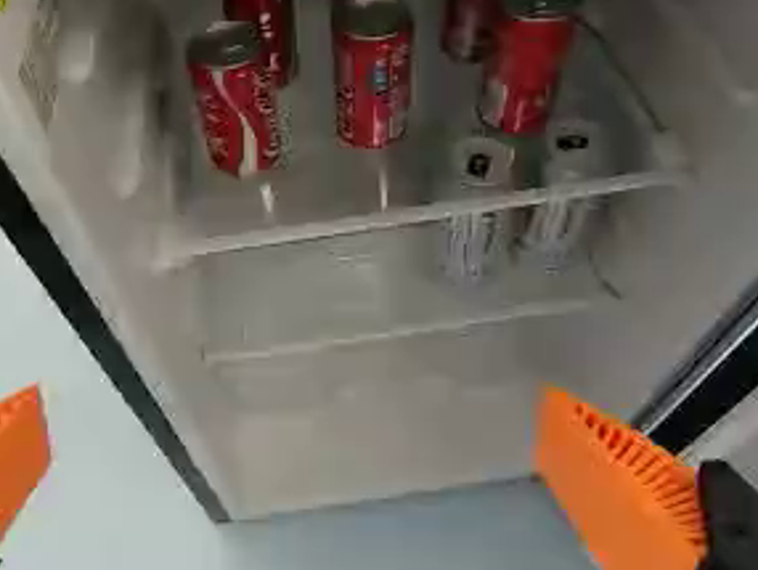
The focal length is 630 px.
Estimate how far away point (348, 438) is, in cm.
74.2
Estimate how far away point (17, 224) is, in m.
0.295
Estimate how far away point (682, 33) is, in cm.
44.5
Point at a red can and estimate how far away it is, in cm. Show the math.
Position in the image: (539, 9)
Edges: (496, 49), (561, 65)
Apparent size = sqrt((561 - 496)^2 + (65 - 49)^2) = 67 px
Real size: about 4.7 cm
Distance = focal length * real size / apparent size = 630 * 4.7 / 67 = 44.2 cm
